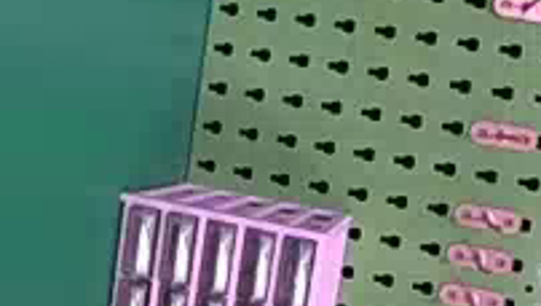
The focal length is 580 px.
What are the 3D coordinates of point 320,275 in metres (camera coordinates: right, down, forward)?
(0.052, 0.125, 0.585)

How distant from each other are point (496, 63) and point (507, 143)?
3.75 inches

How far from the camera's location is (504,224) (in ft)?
2.152

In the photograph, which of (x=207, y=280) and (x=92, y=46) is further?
(x=207, y=280)

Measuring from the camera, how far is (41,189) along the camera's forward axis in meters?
0.507

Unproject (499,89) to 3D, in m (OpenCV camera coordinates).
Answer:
(0.278, -0.077, 0.673)

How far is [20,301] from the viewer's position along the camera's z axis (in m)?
0.504

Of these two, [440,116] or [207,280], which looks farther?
[440,116]

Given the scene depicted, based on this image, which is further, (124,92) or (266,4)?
(266,4)

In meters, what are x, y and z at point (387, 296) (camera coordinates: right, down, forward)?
(0.146, 0.179, 0.701)

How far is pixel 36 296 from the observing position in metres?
0.523

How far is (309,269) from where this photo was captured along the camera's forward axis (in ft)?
1.859

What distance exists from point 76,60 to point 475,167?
44.1 cm

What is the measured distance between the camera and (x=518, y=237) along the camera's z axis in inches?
25.65

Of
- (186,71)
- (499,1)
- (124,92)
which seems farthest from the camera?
(186,71)

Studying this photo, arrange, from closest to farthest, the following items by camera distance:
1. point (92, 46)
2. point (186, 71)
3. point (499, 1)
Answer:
point (92, 46) → point (499, 1) → point (186, 71)

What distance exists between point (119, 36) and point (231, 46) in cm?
20.2

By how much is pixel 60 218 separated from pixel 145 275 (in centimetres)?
11.8

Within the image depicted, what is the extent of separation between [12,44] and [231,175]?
34.9 centimetres

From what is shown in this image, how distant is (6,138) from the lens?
0.459 meters

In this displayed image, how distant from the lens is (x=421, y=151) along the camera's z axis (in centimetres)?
68.2

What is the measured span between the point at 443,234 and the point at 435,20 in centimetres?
25.7

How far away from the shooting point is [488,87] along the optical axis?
656mm
